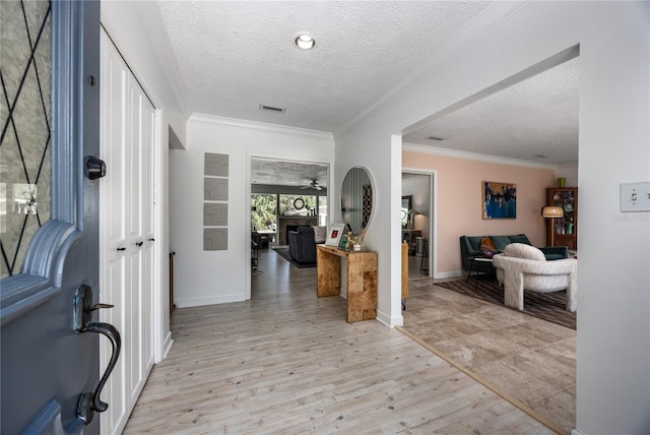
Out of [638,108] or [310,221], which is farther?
[310,221]

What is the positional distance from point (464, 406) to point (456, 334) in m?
1.07

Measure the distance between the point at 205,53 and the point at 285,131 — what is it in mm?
1775

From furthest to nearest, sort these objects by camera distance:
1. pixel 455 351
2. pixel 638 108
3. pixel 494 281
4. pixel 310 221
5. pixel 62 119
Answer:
pixel 310 221 > pixel 494 281 > pixel 455 351 > pixel 638 108 > pixel 62 119

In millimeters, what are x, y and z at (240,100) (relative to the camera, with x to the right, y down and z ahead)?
(-958, -1325, 3000)

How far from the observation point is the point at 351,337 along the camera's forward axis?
8.51 feet

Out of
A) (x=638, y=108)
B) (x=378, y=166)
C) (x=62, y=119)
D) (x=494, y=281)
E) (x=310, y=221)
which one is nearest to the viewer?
(x=62, y=119)

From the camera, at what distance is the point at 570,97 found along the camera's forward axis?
2.85 meters

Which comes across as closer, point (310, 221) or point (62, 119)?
point (62, 119)

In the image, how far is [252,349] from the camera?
2365 millimetres

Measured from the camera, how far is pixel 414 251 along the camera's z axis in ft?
25.9

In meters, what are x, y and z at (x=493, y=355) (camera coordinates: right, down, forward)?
(1.44, 1.18, 2.27)

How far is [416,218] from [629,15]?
7110 mm

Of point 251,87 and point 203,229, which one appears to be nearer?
point 251,87

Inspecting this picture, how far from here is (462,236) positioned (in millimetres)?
5203

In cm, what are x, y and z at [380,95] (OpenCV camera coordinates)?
(60, -132, 287)

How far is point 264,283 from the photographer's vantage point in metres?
4.70

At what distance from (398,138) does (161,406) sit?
9.68 feet

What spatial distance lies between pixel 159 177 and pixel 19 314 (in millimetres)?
1933

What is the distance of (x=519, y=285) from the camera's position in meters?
3.34

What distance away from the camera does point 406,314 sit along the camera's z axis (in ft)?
10.5

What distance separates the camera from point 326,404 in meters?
1.69

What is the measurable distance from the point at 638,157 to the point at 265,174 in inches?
313
